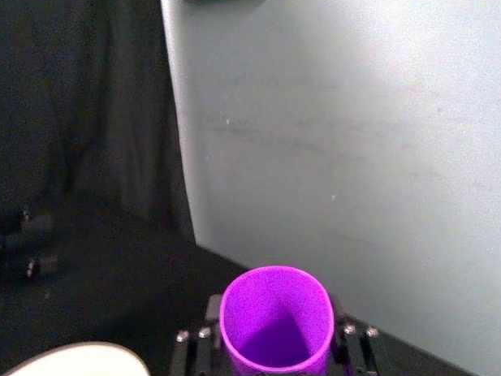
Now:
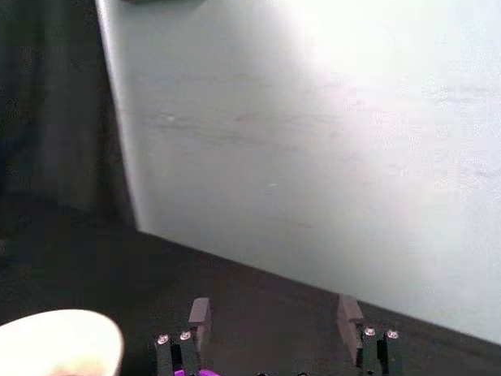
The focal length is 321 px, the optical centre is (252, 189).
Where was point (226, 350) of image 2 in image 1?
out of view
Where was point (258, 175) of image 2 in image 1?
[316, 184]
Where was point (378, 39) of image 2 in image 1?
[470, 35]
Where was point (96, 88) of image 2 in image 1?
[157, 91]
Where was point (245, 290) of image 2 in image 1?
hidden
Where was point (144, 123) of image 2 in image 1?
[202, 124]
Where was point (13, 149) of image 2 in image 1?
[82, 149]
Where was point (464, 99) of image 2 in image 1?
out of view
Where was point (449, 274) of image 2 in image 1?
out of view
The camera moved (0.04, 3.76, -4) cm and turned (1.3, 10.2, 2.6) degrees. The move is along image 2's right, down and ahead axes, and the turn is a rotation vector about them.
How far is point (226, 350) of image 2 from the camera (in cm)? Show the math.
In image 1: out of view, so can't triangulate
Depth ≈ 36.7 cm
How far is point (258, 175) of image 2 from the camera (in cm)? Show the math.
In image 1: (316, 184)
Lens distortion: small
Without the rotation = (316, 184) rotated by (-1.3, -10.2, -2.6) degrees = (258, 190)
Parallax in y = 190 - 175 = 15 px
Pixels from centre = 190 - 189 = 1 px
Depth = (focal length · move down - pixels from centre · move ahead) / parallax = (321 · 3.76 - 1 · (-4)) / 15 = (1206.96 - (-4)) / 15 = 1210.96 / 15 = 80.7 cm
